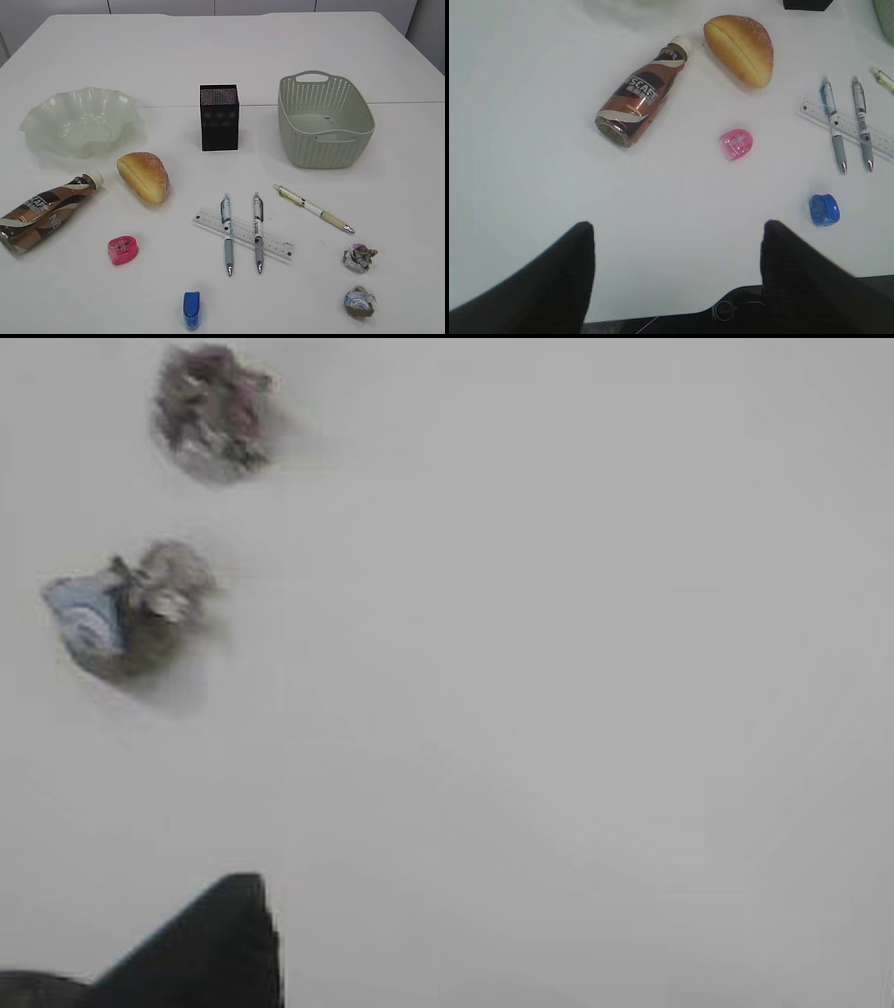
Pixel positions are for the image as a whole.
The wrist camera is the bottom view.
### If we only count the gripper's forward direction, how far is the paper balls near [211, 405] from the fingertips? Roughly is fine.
9 in

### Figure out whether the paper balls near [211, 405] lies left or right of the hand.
left

